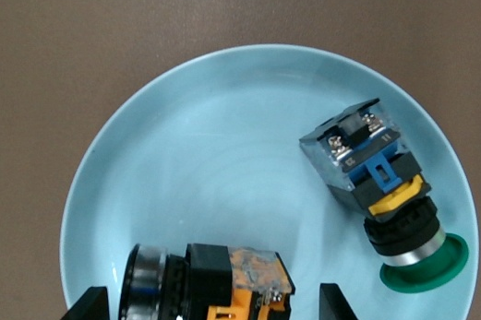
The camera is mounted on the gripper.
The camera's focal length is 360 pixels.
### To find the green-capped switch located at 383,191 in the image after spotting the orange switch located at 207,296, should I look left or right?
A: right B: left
A

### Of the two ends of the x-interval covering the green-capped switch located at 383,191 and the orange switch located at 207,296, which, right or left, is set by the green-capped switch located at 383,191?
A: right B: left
A

